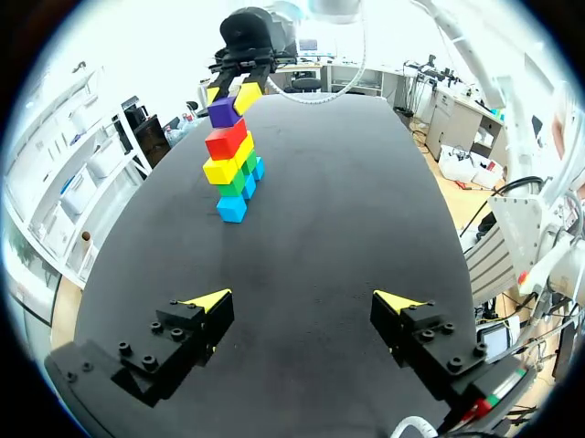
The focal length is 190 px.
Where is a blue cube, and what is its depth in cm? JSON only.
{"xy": [232, 207], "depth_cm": 24.4}
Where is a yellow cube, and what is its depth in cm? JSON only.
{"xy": [220, 172], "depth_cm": 21.4}
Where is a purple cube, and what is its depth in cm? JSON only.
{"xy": [224, 116], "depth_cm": 18.2}
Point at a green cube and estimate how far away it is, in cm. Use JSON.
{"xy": [232, 189], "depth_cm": 24.2}
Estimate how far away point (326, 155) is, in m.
0.357
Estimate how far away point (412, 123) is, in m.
1.982
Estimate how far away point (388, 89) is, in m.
2.091
